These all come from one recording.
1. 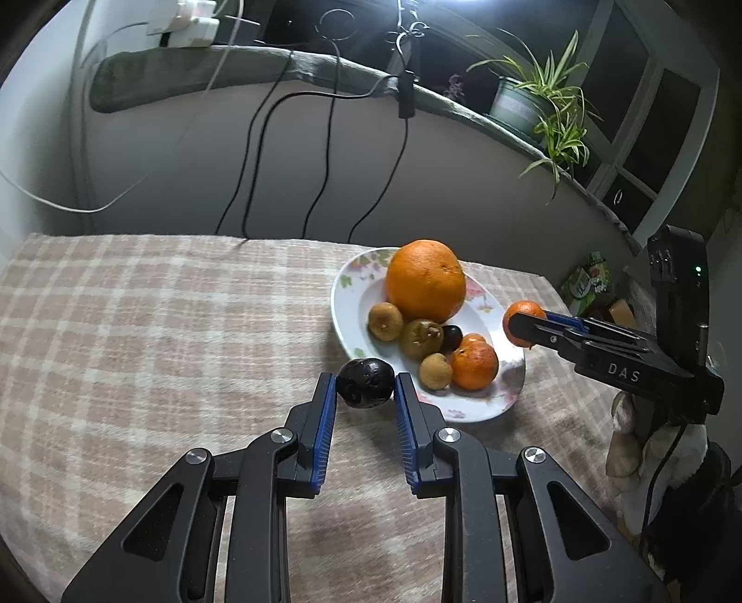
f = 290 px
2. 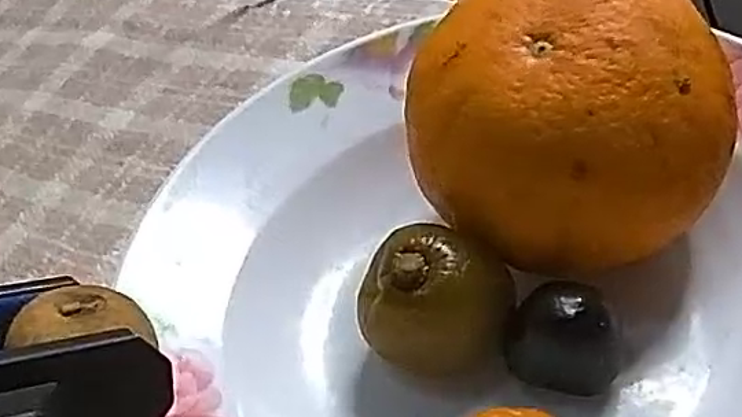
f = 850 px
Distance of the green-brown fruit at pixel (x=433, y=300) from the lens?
0.166 m

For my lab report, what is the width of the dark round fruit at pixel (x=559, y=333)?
0.023 m

